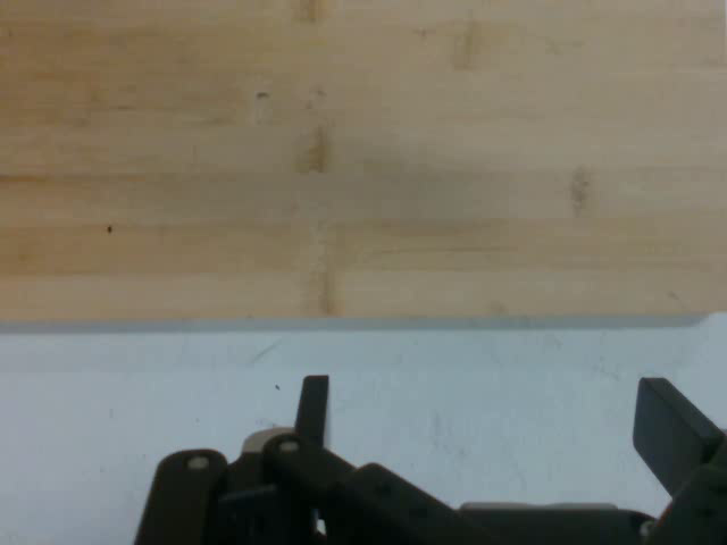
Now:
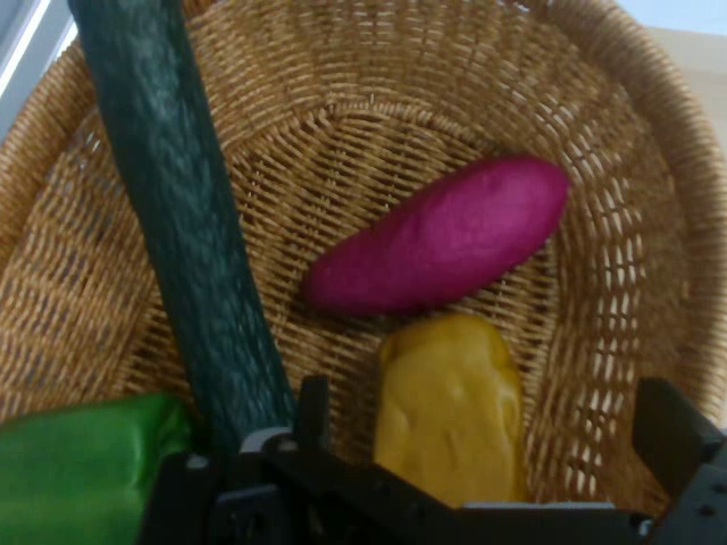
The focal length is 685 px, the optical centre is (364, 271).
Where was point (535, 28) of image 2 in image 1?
out of view
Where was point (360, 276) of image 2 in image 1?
out of view
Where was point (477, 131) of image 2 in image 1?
out of view
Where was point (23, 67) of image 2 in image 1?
out of view
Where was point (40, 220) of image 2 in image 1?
out of view
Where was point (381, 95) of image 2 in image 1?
out of view
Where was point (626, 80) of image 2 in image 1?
out of view
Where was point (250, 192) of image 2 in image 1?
out of view
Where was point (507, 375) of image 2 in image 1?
out of view
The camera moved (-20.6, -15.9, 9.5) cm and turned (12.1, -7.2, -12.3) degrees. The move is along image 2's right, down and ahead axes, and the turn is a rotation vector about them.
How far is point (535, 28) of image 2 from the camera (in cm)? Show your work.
Same point in image 1: out of view, so can't triangulate
Depth by eye ≈ 27.4 cm
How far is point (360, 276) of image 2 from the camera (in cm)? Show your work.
Same point in image 1: out of view, so can't triangulate
Depth by eye ≈ 27.6 cm
